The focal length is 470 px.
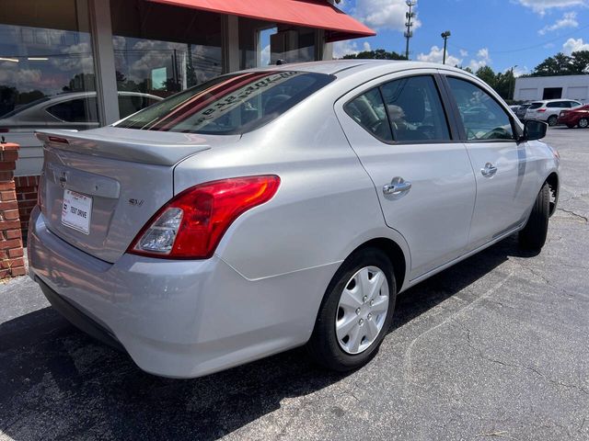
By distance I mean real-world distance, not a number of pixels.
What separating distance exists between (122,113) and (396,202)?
490cm

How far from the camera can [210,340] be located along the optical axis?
5.94ft

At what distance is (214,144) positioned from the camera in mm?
1946

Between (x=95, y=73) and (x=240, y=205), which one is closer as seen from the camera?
(x=240, y=205)

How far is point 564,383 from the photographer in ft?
8.08

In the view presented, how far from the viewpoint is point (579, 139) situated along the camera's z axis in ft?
62.8

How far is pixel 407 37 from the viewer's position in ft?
155

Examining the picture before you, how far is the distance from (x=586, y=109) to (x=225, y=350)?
31.2m

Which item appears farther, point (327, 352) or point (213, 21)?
point (213, 21)

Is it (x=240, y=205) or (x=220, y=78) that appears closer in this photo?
(x=240, y=205)

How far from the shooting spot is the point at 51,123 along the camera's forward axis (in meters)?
5.68

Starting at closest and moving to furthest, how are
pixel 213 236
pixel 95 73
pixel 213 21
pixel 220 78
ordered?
pixel 213 236
pixel 220 78
pixel 95 73
pixel 213 21

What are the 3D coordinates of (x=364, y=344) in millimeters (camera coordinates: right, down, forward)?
(380, 673, 2516)

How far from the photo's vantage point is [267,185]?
6.29 feet

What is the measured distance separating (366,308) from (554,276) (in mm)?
2390

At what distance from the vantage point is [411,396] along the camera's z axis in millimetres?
2350

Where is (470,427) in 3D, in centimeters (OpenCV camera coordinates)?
(81, 95, 213)

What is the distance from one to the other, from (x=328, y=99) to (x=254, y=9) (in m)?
4.33

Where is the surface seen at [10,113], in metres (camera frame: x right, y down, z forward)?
(-3.29, -1.24, 5.40)

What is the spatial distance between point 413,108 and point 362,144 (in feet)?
2.27

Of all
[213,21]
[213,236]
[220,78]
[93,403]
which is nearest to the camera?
[213,236]

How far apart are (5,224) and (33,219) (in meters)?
1.37

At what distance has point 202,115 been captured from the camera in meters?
2.43
